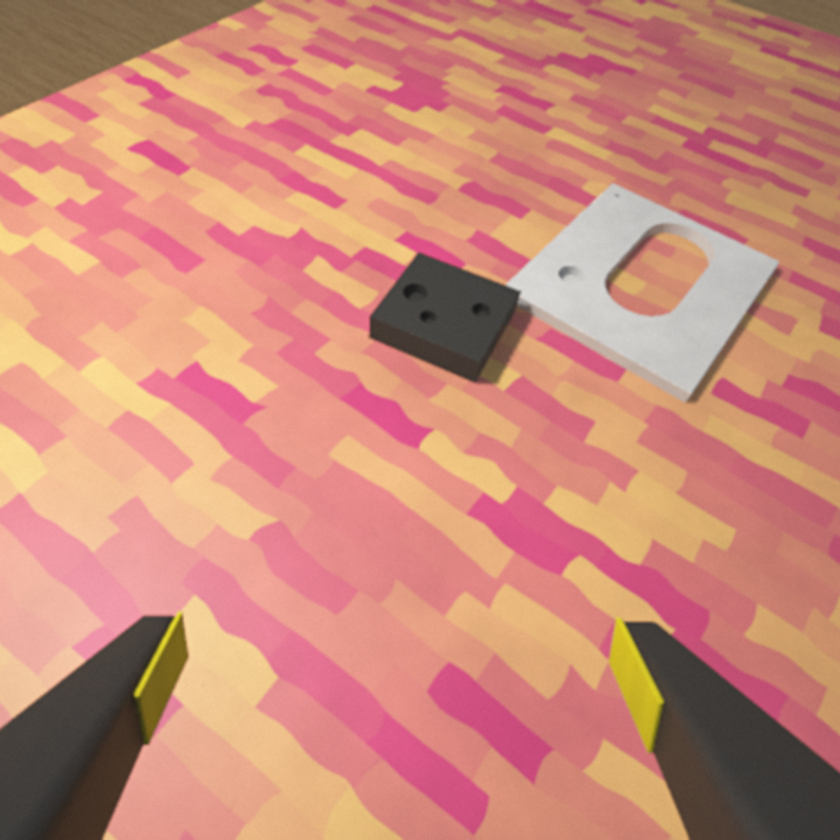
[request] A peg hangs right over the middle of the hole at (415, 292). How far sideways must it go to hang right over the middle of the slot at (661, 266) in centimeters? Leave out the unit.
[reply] 16.9
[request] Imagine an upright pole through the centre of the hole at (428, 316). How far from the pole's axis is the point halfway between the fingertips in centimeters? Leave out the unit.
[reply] 21.8
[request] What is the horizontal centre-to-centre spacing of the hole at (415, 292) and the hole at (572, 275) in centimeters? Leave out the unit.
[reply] 10.7
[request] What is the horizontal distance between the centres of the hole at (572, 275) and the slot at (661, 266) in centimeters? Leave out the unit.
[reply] 6.2
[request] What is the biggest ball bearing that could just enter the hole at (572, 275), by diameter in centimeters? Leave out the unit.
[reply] 1.8
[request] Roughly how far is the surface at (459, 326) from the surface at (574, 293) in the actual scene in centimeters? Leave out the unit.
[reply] 8.8
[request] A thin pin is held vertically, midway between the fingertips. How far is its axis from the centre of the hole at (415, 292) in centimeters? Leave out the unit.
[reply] 23.7
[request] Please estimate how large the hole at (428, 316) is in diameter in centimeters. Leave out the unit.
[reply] 1.0
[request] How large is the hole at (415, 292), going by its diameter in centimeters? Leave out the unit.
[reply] 1.5
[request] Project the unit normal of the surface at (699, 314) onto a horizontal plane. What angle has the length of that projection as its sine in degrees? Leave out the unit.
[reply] 0
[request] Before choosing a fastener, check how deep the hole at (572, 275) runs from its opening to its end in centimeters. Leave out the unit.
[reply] 0.7
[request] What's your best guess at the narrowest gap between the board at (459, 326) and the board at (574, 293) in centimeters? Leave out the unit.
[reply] 0.6
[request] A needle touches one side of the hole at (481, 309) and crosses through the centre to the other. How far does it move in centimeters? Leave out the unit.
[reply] 1.2
